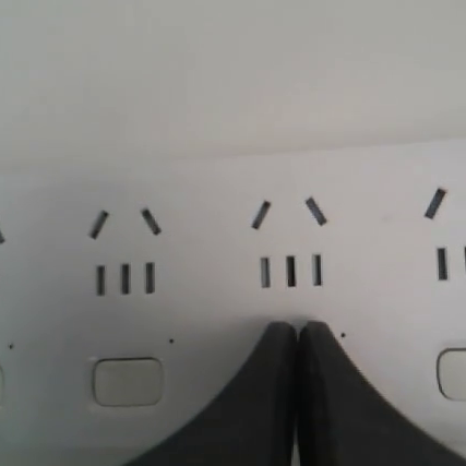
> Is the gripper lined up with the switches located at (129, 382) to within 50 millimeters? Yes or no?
Yes
